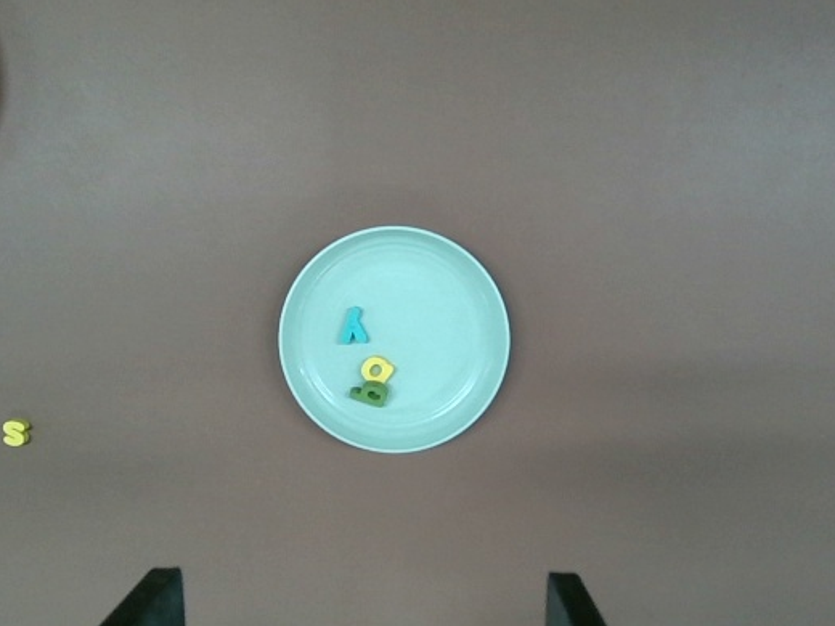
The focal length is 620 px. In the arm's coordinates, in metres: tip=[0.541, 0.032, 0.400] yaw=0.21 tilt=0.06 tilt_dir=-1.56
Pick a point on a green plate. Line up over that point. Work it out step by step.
Green plate: pixel (440, 294)
Where the gripper would land: (400, 348)
Gap right in the picture ≈ 0.035 m
Gap up in the picture ≈ 0.048 m
Picture right, in the arm's axes = (cos(yaw), sin(yaw)) = (cos(0.21), sin(0.21)) = (0.978, 0.208)
Picture up, in the arm's axes = (-sin(yaw), cos(yaw)) = (-0.208, 0.978)
Move = gap right × picture right + gap up × picture up = 0.035 × (0.978, 0.208) + 0.048 × (-0.208, 0.978) = (0.024, 0.054) m
New position = tip + move = (0.541, 0.032) + (0.024, 0.054) = (0.565, 0.086) m
Distance to move = √(0.024² + 0.054²) = 0.059 m
Lined up before the move (within 0.02 m)? 0.059 ≥ 0.02, so no
